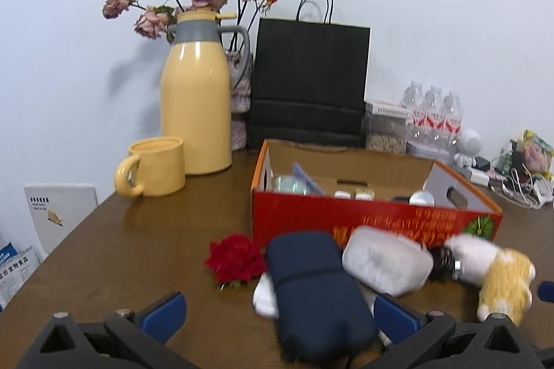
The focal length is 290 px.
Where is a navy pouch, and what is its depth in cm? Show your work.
Location: (315, 296)
Edges: (277, 307), (357, 285)
Apparent span = sqrt((357 - 277)^2 + (307 - 285)^2) = 83 px
Actual span ≈ 6.7 cm
Distance from the camera = focal length * actual span / apparent span = 290 * 6.7 / 83 = 23.4 cm
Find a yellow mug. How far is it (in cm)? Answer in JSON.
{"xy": [154, 172], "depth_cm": 41.3}
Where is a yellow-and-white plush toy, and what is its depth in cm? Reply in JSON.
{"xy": [502, 277], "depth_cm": 21.9}
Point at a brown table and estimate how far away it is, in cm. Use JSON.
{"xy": [125, 250], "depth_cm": 30.8}
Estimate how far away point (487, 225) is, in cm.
30.6
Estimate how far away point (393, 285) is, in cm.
21.7
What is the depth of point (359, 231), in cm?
24.1
